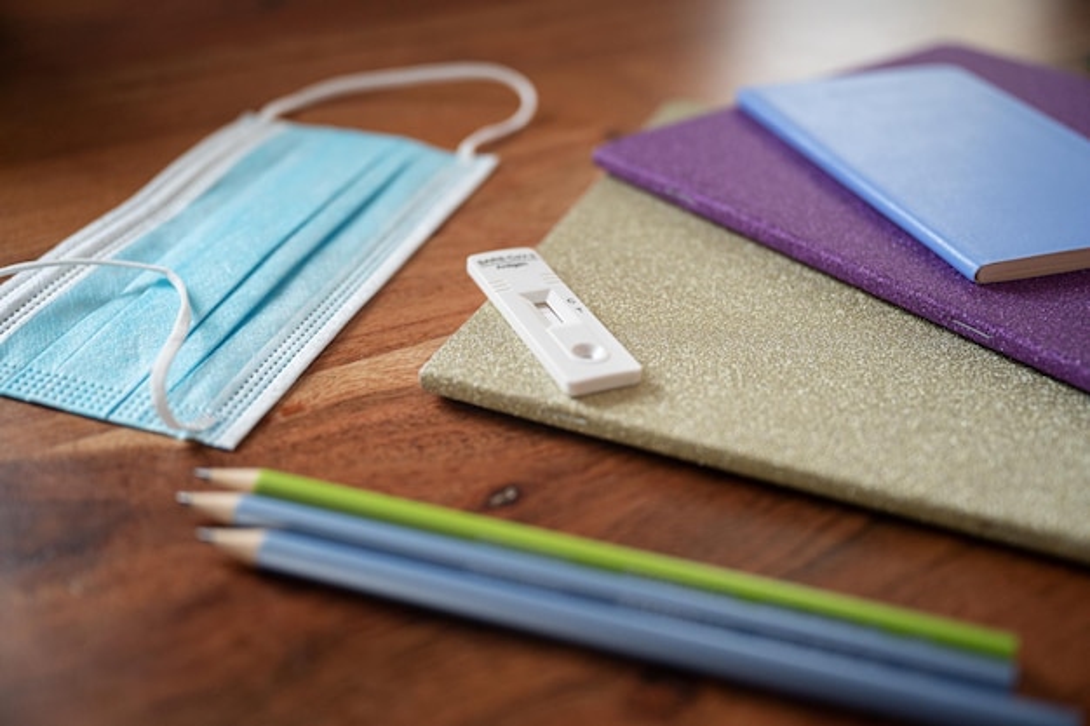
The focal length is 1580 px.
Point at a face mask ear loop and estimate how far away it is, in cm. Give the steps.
Pixel: (415, 80)
Opposite edges: (265, 105), (537, 98)
Size in the image = sqrt((537 - 265)**2 + (105 - 98)**2) = 272 px
Actual size ~ 9.8 cm
Depth = focal length * actual size / size in the image = 1580 * 9.8 / 272 = 56.9 cm
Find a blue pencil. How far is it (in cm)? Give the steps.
Pixel: (605, 584)
Opposite edges: (187, 493), (1009, 674)
Size in the image = sqrt((1009 - 187)**2 + (674 - 493)**2) = 842 px
Actual size ~ 17.3 cm
Depth = focal length * actual size / size in the image = 1580 * 17.3 / 842 = 32.5 cm
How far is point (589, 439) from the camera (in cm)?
38.0
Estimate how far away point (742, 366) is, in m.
0.391
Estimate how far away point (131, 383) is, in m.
0.391
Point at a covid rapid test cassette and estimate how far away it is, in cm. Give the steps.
Pixel: (552, 322)
Opposite edges: (481, 253), (620, 387)
Size in the image = sqrt((620 - 481)**2 + (387 - 253)**2) = 193 px
Actual size ~ 4.9 cm
Depth = focal length * actual size / size in the image = 1580 * 4.9 / 193 = 40.1 cm
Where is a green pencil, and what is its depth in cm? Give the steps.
Pixel: (613, 559)
Opposite edges: (202, 469), (1017, 643)
Size in the image = sqrt((1017 - 202)**2 + (643 - 469)**2) = 833 px
Actual size ~ 17.4 cm
Depth = focal length * actual size / size in the image = 1580 * 17.4 / 833 = 33.0 cm
